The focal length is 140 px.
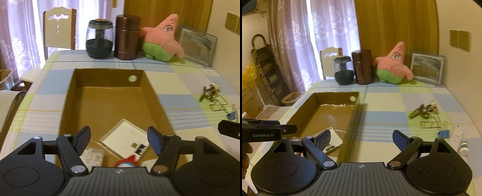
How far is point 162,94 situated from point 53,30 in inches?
45.54

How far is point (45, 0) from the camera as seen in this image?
3.354 ft

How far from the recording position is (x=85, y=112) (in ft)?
1.147

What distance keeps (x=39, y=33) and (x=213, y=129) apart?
5.383ft

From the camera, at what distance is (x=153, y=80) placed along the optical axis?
494 millimetres

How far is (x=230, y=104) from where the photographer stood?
0.418 metres

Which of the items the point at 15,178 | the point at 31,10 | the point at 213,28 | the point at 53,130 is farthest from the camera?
the point at 31,10

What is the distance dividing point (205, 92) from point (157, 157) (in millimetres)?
327

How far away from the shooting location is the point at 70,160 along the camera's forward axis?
0.067 m

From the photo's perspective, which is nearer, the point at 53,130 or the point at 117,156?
the point at 117,156

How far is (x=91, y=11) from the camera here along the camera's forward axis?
3.995 ft

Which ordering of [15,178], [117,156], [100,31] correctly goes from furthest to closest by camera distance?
[100,31] → [117,156] → [15,178]

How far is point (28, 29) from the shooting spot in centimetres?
116.6

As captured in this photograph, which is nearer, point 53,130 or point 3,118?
point 53,130

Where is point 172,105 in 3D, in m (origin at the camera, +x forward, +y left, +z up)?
(0.399, -0.157, -0.023)

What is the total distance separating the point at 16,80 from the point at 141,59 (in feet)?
5.702

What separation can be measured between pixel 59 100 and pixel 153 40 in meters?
0.451

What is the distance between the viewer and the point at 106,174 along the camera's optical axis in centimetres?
5.8

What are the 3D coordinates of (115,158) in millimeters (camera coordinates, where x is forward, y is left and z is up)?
(261, 8, -119)

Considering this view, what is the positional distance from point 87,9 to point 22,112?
1.285m

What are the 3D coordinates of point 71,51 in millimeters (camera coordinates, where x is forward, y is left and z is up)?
(630, 235, 223)

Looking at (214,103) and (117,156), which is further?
(214,103)

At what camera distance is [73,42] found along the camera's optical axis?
1.116 metres
